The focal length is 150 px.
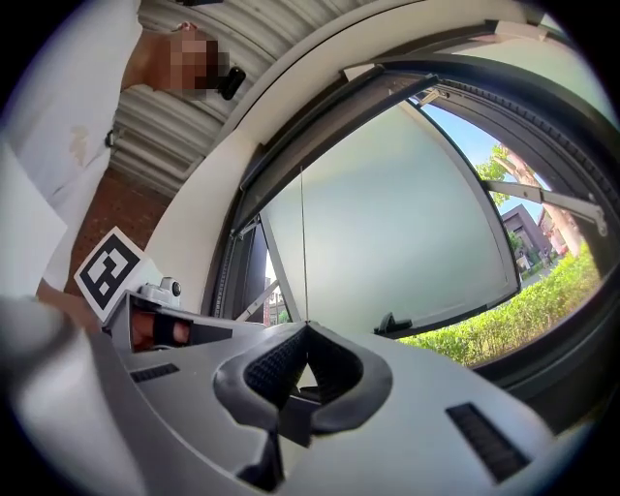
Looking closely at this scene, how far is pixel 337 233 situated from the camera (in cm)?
51.7

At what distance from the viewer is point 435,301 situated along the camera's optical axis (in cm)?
32.2

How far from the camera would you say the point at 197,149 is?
123.7 centimetres

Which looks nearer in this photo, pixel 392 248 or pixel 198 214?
pixel 392 248

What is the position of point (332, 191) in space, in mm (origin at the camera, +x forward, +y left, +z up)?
(531, -90, 222)

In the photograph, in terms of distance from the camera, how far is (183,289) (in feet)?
1.286

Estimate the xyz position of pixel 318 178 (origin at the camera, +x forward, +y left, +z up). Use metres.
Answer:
(0.568, -0.037, 0.293)

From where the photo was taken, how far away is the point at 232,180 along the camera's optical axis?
2.470 feet

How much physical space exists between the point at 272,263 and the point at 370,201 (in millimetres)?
475

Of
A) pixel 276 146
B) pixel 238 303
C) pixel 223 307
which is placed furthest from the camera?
pixel 276 146

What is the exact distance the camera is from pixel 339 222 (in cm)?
51.4

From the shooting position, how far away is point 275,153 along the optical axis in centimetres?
56.9

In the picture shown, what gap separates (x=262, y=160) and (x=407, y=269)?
2.394 feet

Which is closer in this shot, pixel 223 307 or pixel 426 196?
pixel 426 196

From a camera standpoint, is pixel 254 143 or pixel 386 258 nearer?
pixel 386 258

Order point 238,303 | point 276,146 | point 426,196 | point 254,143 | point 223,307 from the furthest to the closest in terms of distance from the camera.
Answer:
point 254,143
point 276,146
point 238,303
point 223,307
point 426,196

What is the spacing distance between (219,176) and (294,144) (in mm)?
458

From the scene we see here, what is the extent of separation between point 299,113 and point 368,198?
1.056m

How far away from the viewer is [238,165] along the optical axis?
838mm

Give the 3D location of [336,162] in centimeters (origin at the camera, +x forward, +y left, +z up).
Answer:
(52.1, -10.8, 34.4)

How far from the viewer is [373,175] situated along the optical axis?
44.2 cm

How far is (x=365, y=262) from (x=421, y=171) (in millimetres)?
336

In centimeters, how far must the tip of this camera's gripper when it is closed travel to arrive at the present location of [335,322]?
46.5

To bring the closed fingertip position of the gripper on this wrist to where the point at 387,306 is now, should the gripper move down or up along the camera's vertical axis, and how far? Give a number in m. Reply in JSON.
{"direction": "down", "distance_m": 0.123}

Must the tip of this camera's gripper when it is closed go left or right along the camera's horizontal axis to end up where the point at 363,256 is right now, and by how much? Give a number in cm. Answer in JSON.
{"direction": "right", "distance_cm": 18.5}

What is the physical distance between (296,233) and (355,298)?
34.9 centimetres

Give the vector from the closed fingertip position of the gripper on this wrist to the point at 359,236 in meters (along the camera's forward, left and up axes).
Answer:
(0.364, -0.175, 0.096)
